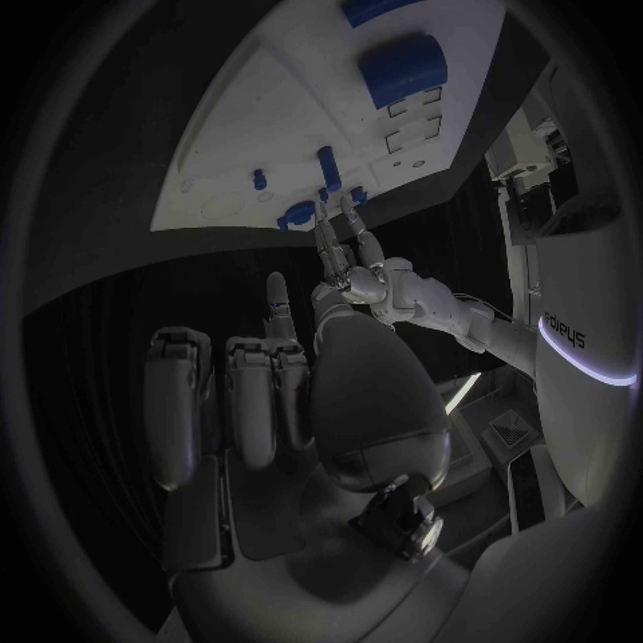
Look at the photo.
### How far into the scene is the point at (311, 127), counting from the camera, in inches?
About 4.9 in

### Let me know the depth of the point at (206, 180). Give it in inches.
About 5.8 in

### Identify the one closer to the camera: the point at (386, 193) or the point at (438, 350).
The point at (386, 193)

### Determine whether the point at (299, 139) or the point at (438, 245) is closer to the camera.
The point at (299, 139)

### depth from camera for the point at (307, 121)
Give it in inches.
About 4.6 in

### So how far is the point at (206, 180) from the point at (311, 127), in inches?
About 4.5 in

